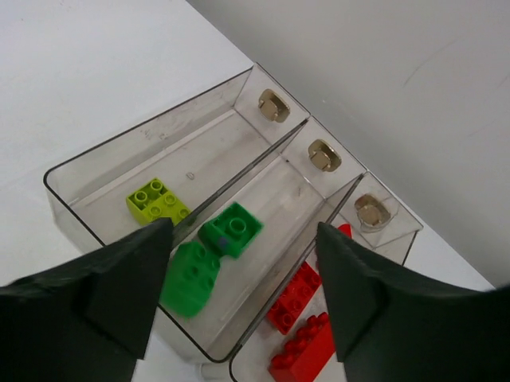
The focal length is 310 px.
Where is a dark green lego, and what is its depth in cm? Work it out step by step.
Location: (194, 268)
Opposite edges: (177, 313), (202, 245)
Apparent size = sqrt((202 - 177)^2 + (313 - 245)^2) = 72 px
Actual size: about 5.0 cm
Depth = focal length * actual size / apparent size = 310 * 5.0 / 72 = 21.5 cm
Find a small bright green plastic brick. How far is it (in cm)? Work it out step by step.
Location: (153, 202)
Opposite edges: (139, 224), (171, 191)
Apparent size = sqrt((171 - 139)^2 + (224 - 191)^2) = 46 px
Actual size: about 3.6 cm
Depth = focal length * actual size / apparent size = 310 * 3.6 / 46 = 24.3 cm
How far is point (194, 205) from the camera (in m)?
0.285
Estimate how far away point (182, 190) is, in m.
0.287
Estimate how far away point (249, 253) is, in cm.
28.5
